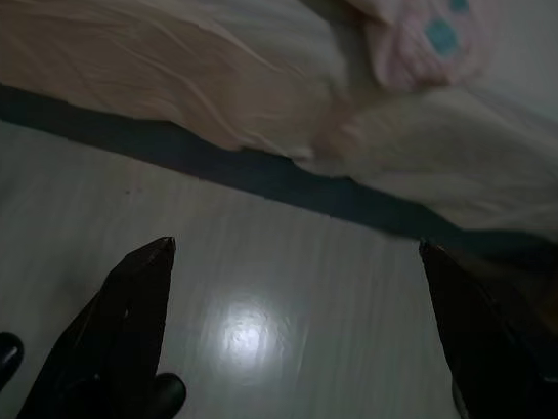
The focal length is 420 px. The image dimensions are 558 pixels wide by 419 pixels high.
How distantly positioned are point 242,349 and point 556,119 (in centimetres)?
54.7

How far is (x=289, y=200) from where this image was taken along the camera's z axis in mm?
760

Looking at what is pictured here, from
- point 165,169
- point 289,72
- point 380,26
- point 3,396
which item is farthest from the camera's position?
point 165,169

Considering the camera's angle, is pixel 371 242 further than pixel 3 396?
Yes

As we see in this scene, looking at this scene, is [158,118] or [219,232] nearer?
[158,118]

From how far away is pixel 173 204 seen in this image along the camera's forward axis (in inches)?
28.80

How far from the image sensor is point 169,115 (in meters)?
0.532

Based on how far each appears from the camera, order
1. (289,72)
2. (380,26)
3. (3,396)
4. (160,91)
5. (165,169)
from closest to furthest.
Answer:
(380,26)
(289,72)
(160,91)
(3,396)
(165,169)

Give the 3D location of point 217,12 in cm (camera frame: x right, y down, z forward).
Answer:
(-5.6, -18.0, 36.8)

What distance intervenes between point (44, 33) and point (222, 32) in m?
0.206

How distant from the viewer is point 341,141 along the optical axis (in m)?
0.480

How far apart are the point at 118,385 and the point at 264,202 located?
2.310 ft

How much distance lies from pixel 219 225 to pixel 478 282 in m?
0.675

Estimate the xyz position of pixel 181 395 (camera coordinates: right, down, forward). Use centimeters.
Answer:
(-15.3, 29.2, 65.1)

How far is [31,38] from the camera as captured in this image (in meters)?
0.440

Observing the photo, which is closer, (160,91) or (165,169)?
(160,91)

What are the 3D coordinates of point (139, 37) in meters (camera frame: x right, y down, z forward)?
(-0.140, -0.173, 0.404)

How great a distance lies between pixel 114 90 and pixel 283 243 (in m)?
0.397

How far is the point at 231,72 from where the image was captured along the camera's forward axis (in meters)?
0.416

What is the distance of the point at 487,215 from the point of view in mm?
574

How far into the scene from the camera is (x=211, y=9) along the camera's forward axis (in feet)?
1.204

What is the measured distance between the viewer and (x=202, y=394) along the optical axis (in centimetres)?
66.3

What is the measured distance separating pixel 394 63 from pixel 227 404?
0.572 metres
